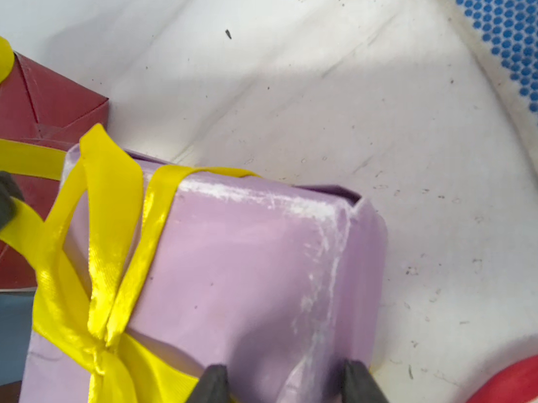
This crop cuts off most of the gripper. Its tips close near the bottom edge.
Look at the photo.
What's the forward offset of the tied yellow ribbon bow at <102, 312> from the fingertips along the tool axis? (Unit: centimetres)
About 2.1 cm.
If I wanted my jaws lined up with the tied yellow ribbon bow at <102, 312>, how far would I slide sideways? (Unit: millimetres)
For the tied yellow ribbon bow at <102, 312>: 62 mm to the left.
